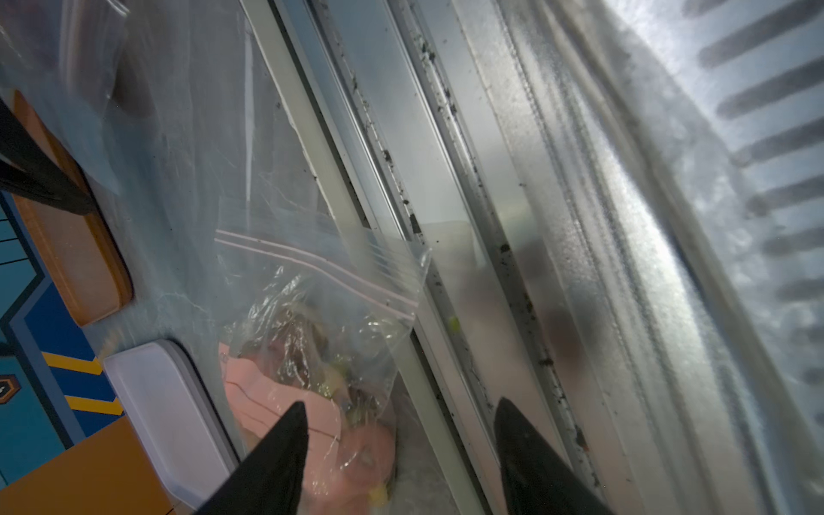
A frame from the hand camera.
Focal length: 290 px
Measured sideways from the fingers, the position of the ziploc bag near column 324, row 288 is 4.1 cm to the left.
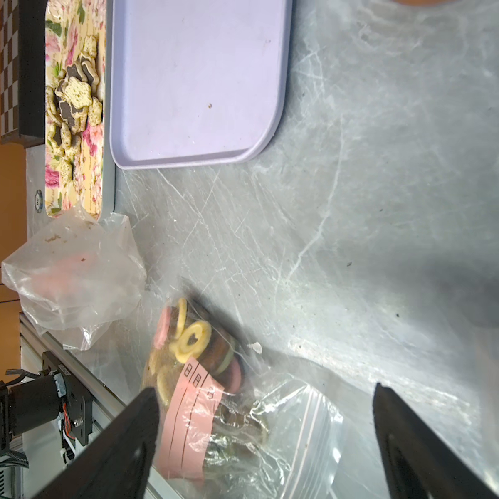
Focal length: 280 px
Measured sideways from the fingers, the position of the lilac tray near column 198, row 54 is 5.6 cm to the left.
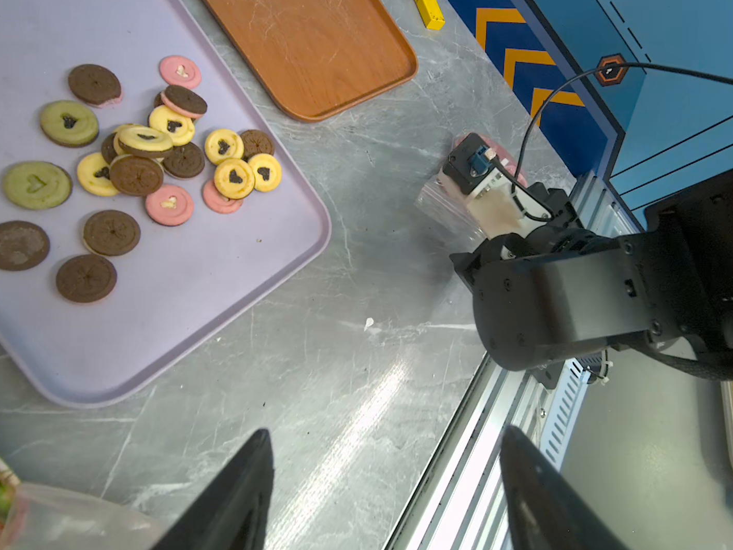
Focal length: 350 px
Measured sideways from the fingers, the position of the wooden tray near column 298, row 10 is 10.2 cm to the left.
